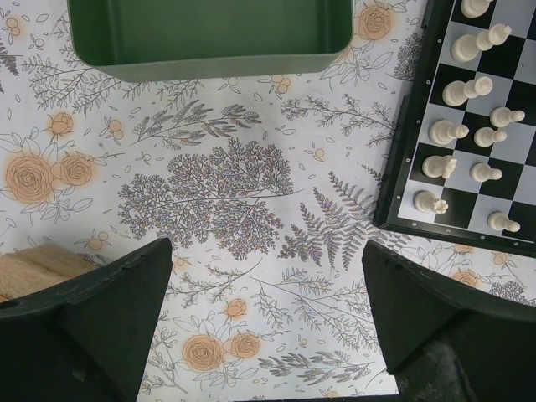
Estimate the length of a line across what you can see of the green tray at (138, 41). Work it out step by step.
Real size ≈ 18.6 cm
Edges: (73, 41), (350, 41)
Size in pixels = 350 − 73 = 277 px
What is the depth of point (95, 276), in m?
0.096
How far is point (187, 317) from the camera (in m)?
0.305
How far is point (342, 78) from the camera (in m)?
0.273
